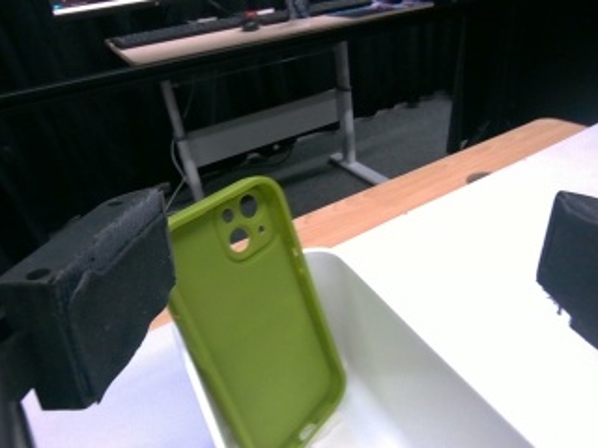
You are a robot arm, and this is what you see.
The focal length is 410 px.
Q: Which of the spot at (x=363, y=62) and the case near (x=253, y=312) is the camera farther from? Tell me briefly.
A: The spot at (x=363, y=62).
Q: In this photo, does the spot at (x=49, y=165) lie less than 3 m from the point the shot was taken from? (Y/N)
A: Y.
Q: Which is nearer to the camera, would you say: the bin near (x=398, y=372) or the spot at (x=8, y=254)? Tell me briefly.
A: That's the bin near (x=398, y=372).
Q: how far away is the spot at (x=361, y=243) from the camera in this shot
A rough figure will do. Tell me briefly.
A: Roughly 0.4 m.
